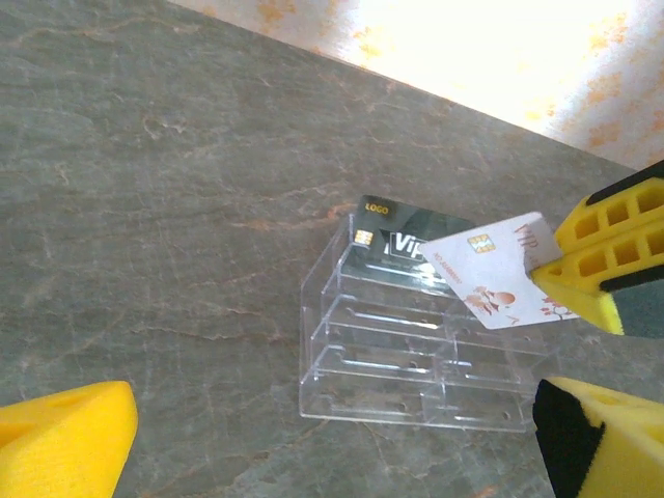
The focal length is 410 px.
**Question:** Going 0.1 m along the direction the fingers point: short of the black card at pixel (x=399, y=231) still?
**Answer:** Yes

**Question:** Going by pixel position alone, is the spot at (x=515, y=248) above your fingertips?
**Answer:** Yes

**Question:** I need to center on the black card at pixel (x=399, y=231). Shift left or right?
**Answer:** Right

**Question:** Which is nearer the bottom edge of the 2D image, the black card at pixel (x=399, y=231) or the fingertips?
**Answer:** The fingertips

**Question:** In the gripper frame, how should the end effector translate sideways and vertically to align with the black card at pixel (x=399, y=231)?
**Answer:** Right 0.044 m / down 0.035 m

